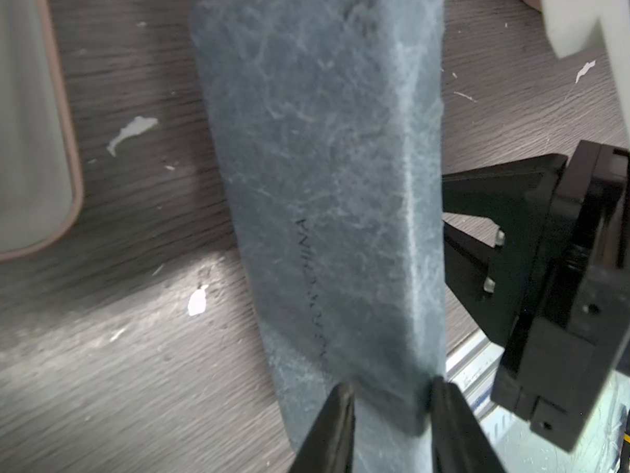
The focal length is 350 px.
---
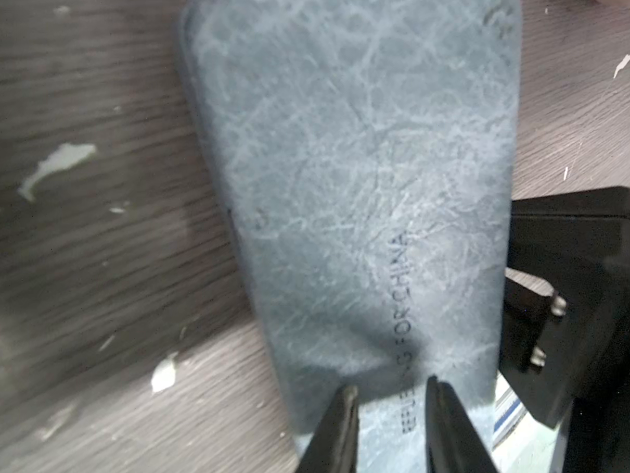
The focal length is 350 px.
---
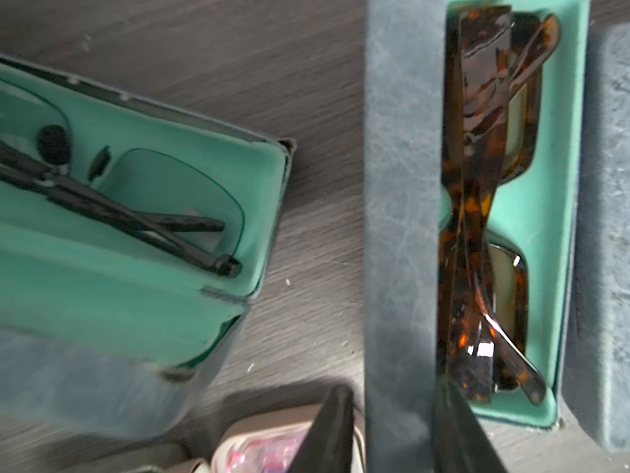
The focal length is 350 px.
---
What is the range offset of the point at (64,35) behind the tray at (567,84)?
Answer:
approx. 5.2 centimetres
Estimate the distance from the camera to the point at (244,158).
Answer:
approx. 14.8 centimetres
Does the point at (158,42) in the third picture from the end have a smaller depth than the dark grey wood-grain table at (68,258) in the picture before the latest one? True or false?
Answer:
false
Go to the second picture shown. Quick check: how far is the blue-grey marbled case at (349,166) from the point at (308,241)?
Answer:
approx. 1.8 centimetres
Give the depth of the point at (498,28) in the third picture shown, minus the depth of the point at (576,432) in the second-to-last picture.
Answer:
2.2 centimetres
